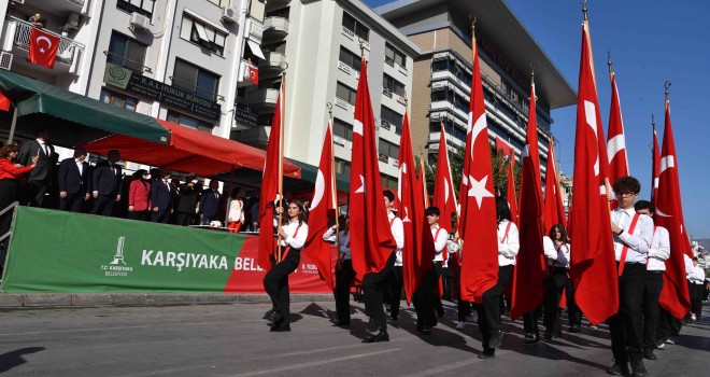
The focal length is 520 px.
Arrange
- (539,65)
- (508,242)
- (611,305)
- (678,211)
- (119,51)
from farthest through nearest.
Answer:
(539,65)
(119,51)
(678,211)
(508,242)
(611,305)

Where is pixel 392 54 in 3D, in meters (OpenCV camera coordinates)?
(2.86, -10.31, 39.66)

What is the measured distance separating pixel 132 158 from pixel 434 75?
36775 millimetres

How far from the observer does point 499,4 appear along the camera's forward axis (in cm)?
4806

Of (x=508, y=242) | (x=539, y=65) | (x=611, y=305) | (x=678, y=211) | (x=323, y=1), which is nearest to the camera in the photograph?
(x=611, y=305)

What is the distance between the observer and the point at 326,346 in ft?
18.8

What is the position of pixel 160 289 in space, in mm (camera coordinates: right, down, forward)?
(-3487, 1806, 9250)

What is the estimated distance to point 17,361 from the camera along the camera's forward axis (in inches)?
160

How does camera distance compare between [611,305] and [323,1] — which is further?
[323,1]

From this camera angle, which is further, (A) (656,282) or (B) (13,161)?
(B) (13,161)

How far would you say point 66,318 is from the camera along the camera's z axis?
664 centimetres

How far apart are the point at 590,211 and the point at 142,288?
7265 mm

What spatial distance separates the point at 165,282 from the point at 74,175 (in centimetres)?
289

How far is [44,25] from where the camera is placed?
20703 millimetres

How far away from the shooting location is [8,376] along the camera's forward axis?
143 inches

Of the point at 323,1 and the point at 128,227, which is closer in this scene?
the point at 128,227

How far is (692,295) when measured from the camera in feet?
43.9

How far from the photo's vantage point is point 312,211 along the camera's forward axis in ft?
25.4

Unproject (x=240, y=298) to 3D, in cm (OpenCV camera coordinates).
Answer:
(-238, 229, 1070)

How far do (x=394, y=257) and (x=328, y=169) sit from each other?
207cm

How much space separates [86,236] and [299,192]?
8852 mm

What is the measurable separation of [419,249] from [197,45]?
2149 cm

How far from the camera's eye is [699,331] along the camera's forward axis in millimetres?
11211
